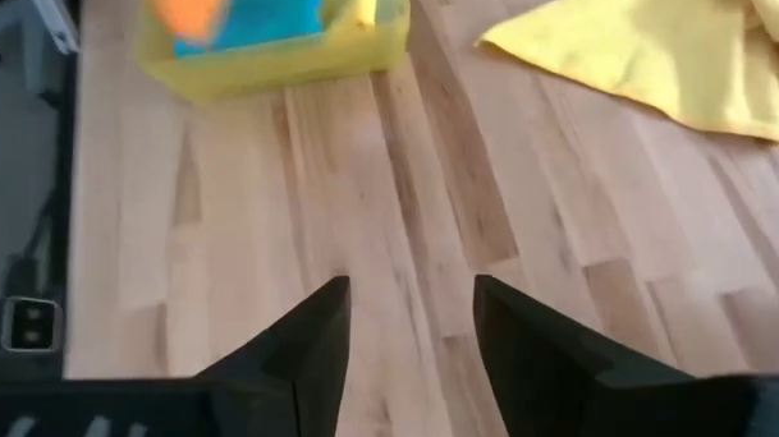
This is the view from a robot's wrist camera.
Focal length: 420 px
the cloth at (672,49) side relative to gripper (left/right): Right
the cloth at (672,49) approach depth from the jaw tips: 13.0 inches
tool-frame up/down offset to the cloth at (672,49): 2.9 inches up
